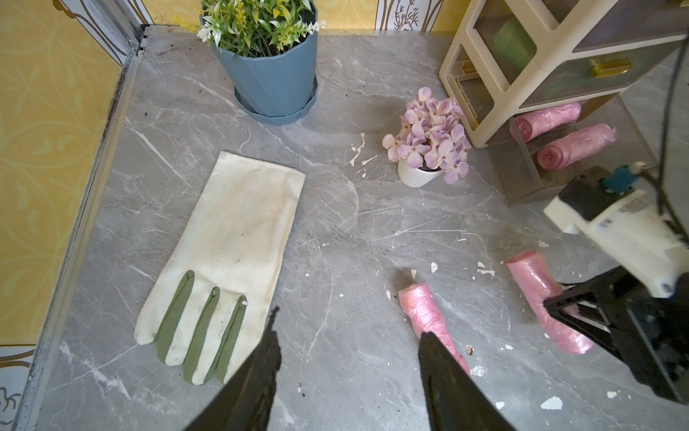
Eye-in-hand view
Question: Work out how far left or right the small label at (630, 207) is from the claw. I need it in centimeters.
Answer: right: 21 centimeters

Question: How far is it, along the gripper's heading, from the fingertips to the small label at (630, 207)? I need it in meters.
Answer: ~0.09 meters

